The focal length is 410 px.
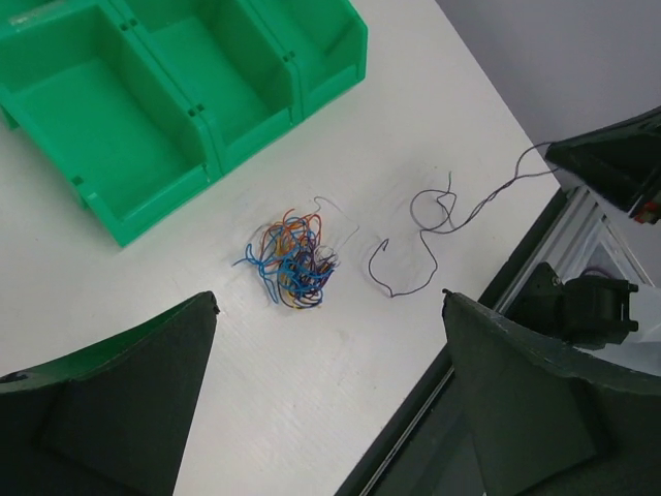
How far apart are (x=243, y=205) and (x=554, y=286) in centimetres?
50.2

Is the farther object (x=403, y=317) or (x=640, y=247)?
(x=640, y=247)

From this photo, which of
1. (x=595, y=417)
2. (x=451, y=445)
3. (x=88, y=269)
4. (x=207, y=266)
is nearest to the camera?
(x=595, y=417)

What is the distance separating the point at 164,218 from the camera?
0.411m

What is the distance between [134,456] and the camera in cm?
8.8

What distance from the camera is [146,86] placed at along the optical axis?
376 millimetres

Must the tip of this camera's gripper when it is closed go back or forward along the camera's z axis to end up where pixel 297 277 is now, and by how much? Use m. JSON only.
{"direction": "forward", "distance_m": 0.281}

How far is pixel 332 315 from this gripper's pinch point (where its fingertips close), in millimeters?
329

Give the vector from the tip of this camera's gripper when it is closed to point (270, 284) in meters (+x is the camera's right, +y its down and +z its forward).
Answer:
(-0.067, 0.016, 0.298)

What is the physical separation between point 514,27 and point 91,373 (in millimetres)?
785

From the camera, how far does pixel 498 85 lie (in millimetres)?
736

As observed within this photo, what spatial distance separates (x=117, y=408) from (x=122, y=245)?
1.048 feet

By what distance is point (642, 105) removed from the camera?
0.615 m

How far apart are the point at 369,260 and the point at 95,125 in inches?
13.01

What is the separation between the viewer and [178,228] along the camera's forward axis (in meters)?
0.416

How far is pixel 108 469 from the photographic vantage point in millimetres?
78

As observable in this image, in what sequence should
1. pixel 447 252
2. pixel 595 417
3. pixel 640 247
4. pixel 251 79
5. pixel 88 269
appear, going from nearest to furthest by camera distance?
pixel 595 417 → pixel 88 269 → pixel 251 79 → pixel 447 252 → pixel 640 247

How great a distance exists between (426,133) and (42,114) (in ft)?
1.529

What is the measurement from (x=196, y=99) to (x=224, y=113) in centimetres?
9.1

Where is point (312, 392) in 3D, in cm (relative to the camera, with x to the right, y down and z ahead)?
(-2.3, 15.2, 44.7)

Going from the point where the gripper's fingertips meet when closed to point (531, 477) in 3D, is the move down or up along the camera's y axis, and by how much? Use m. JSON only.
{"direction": "down", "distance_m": 0.029}

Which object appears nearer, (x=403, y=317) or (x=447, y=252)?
(x=403, y=317)

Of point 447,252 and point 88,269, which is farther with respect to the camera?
point 447,252

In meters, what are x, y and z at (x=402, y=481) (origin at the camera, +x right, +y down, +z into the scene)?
(0.081, 0.265, 0.471)

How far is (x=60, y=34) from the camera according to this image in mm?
342

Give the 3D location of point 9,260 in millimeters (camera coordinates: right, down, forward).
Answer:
(-280, 5, 348)

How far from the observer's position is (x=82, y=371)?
0.077 m
